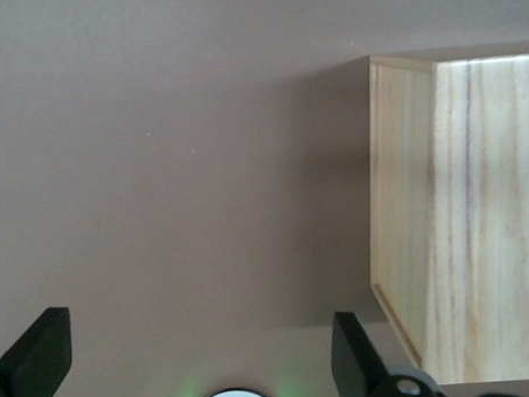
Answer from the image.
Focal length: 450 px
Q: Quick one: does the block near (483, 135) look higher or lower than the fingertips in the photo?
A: Higher.
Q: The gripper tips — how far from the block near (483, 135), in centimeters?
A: 35.0 centimeters.
